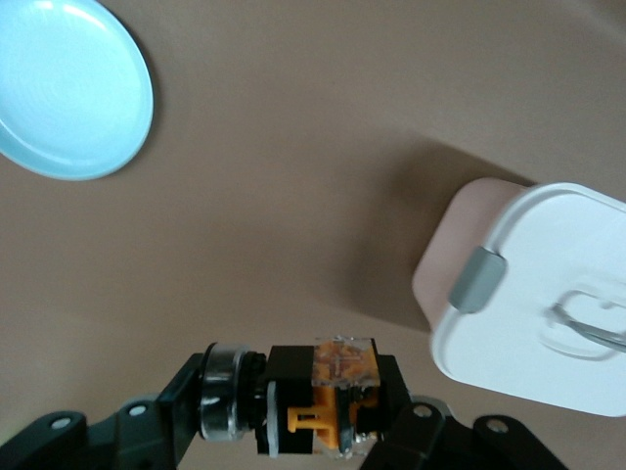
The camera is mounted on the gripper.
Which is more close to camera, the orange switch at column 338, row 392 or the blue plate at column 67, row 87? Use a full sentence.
In the depth comparison of the orange switch at column 338, row 392 and the blue plate at column 67, row 87, the closer one is the orange switch.

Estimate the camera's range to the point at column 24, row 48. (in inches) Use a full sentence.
The range from the camera to the point at column 24, row 48 is 14.7 inches.

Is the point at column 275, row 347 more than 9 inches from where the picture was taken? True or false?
False

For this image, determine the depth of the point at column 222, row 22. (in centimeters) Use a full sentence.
Relative to the camera, the point at column 222, row 22 sits at a depth of 39.1 centimeters.

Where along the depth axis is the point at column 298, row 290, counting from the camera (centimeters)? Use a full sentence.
Seen from the camera, the point at column 298, row 290 lies at a depth of 52.2 centimeters.

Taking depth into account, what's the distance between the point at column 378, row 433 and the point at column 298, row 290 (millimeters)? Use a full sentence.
The actual distance between the point at column 378, row 433 and the point at column 298, row 290 is close to 399 millimeters.

